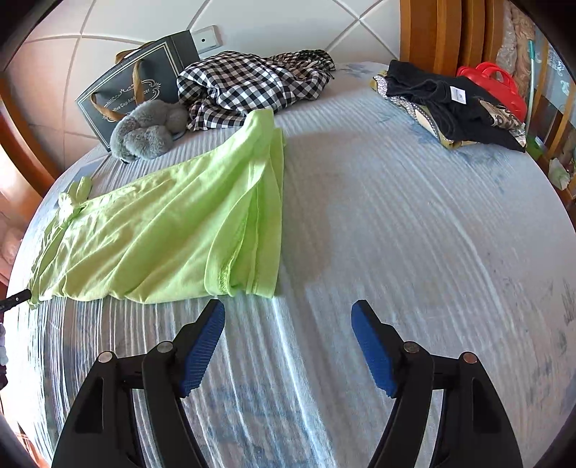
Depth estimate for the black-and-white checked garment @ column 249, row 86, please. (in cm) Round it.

26

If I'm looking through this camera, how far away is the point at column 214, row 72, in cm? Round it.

25

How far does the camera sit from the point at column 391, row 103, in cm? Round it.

27

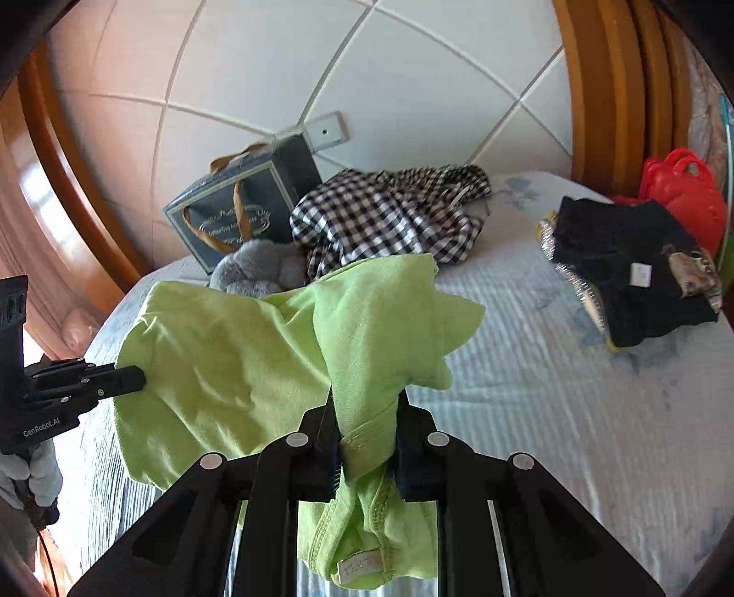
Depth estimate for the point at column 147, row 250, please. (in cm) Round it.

86

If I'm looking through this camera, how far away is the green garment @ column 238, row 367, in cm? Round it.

16

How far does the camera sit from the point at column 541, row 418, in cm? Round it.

19

